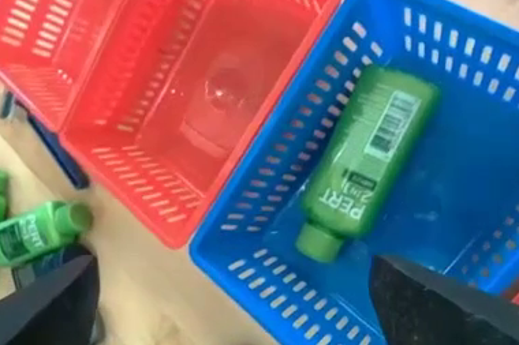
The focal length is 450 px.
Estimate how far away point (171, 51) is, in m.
0.289
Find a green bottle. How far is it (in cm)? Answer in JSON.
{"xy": [357, 165], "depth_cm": 21.0}
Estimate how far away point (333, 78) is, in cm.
21.0
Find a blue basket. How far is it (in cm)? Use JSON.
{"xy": [232, 255], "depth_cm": 23.4}
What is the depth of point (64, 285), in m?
0.086
